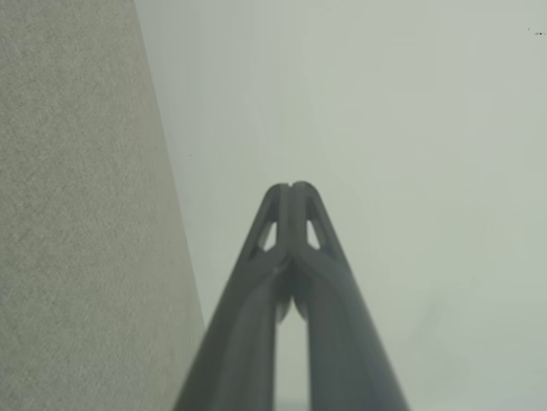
From the viewpoint of this photo, point 67,120 is 24.4 cm away.
The range from the camera to point 34,375 is 23.0 cm.
Straight-line distance, point 105,403 to point 67,120: 19.5 cm.
The estimated depth of point 105,403 from the camera is 30.5 cm.
Seen from the camera, point 8,294 lies at a depth of 20.7 cm.
